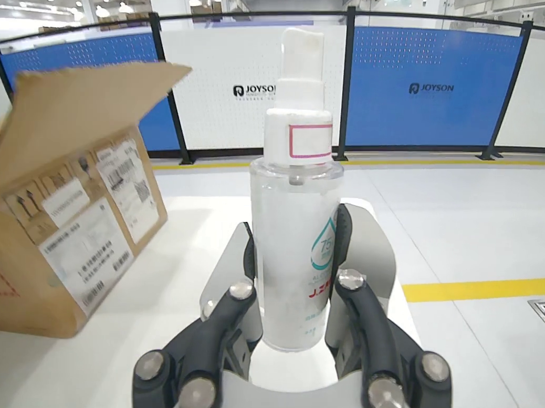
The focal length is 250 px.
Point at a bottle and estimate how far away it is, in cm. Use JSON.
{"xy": [296, 181], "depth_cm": 9.0}
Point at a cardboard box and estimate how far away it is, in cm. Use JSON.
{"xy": [70, 204], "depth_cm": 24.1}
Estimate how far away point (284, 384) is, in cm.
21.2
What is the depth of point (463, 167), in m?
2.121
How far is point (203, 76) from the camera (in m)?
2.112
